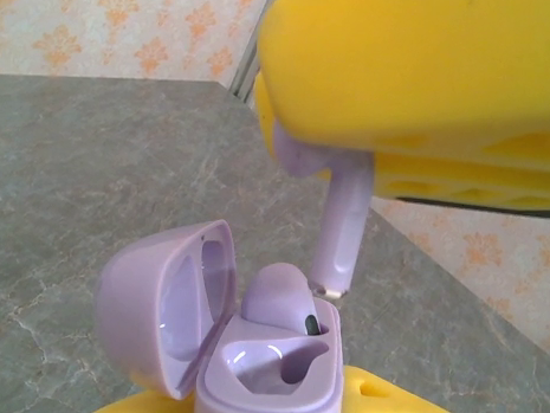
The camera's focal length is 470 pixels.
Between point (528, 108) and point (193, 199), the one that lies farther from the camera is point (193, 199).
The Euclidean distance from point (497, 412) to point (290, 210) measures 30.6 cm.
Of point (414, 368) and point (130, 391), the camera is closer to point (130, 391).
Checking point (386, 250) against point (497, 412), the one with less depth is point (497, 412).
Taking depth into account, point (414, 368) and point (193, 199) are 28.2 cm apart.
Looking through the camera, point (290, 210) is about 57.5 cm away.
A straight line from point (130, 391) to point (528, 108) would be 31.0 cm long.
